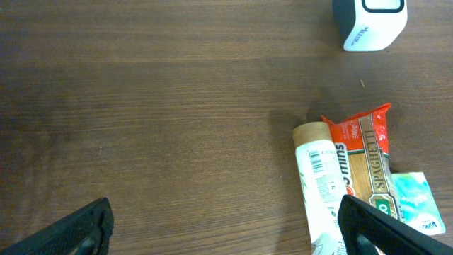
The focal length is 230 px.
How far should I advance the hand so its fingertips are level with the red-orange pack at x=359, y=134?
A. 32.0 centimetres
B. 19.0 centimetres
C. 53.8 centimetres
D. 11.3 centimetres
B

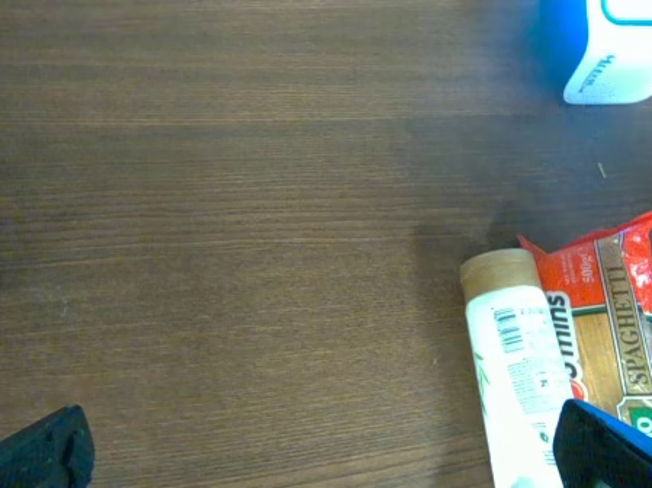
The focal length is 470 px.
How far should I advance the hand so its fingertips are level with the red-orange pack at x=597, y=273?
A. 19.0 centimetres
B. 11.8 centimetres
A

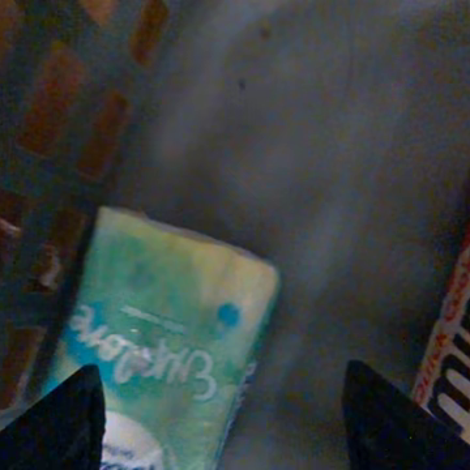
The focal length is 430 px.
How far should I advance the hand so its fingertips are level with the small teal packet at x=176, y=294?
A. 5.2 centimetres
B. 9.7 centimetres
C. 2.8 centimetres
C

